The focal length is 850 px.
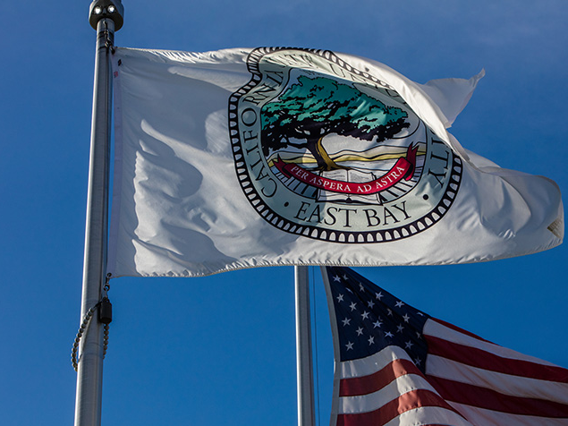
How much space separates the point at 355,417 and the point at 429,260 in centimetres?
237

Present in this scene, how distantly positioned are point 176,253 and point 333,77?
302 centimetres

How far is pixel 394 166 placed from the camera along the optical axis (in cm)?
951

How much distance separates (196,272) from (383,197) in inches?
91.3

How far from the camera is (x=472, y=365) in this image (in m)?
11.3

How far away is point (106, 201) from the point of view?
7.78m

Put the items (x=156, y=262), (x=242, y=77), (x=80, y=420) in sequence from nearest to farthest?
(x=80, y=420), (x=156, y=262), (x=242, y=77)

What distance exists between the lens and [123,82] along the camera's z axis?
9176 mm

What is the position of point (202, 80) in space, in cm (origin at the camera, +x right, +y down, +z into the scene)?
(-90, -147, 945)

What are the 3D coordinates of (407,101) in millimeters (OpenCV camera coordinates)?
(1275, -1150, 8747)

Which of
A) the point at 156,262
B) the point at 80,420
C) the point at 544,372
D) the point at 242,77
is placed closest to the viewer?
the point at 80,420

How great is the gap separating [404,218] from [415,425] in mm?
2541

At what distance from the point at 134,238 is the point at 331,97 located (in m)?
3.01

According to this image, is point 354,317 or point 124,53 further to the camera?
point 354,317

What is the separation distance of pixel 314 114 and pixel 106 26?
8.11ft

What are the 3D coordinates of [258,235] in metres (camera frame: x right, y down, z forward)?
(-0.25, 0.23, 8.60)

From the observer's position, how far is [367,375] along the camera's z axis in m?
10.5

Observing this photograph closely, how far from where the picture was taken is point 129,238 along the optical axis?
821cm

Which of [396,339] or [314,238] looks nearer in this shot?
[314,238]

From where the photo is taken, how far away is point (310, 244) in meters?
8.69

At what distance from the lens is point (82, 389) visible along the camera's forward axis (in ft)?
22.2

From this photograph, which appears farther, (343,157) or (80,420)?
(343,157)

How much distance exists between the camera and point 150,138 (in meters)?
8.98
